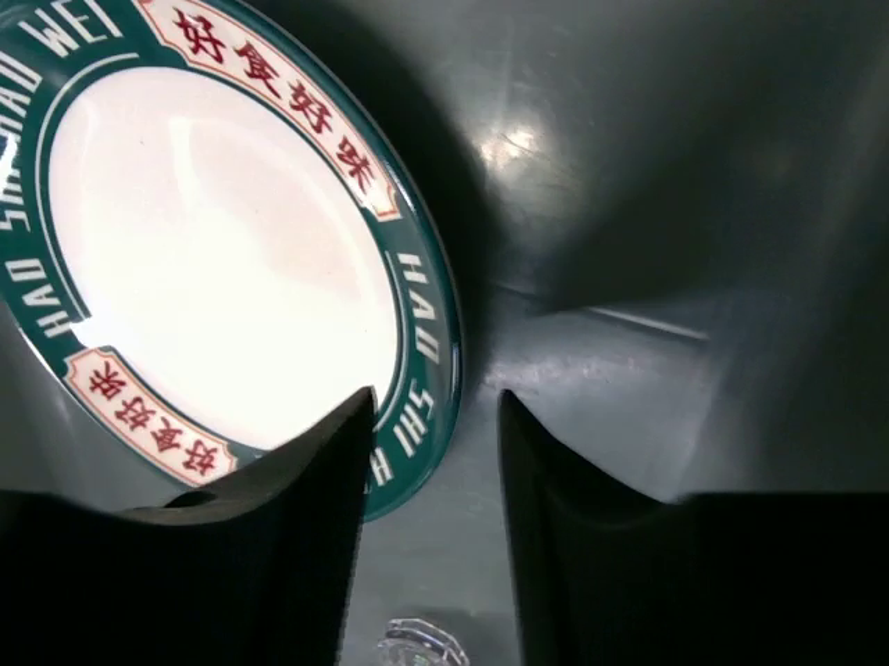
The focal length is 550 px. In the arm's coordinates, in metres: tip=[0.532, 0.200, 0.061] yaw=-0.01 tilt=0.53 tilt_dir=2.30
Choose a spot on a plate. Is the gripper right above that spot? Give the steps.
Plate: at (224, 260)
Going straight down, the gripper lands at: (455, 372)
Gap right in the picture ~ -0.090 m
Gap up in the picture ~ 0.020 m
Picture right, in the arm's axes = (cos(yaw), sin(yaw)) = (cos(-0.01), sin(-0.01)) = (1.000, -0.010)
Picture up, in the arm's axes = (-sin(yaw), cos(yaw)) = (0.010, 1.000)
Move = gap right * picture right + gap up * picture up = -0.090 * (1.000, -0.010) + 0.020 * (0.010, 1.000) = (-0.090, 0.021) m
Target = tip + move = (0.532, 0.200) + (-0.090, 0.021) = (0.442, 0.221) m
Length of the move = sqrt((-0.090)**2 + 0.021**2) = 0.092 m
Lined up (within 0.02 m)? 0.092 >= 0.02, so no
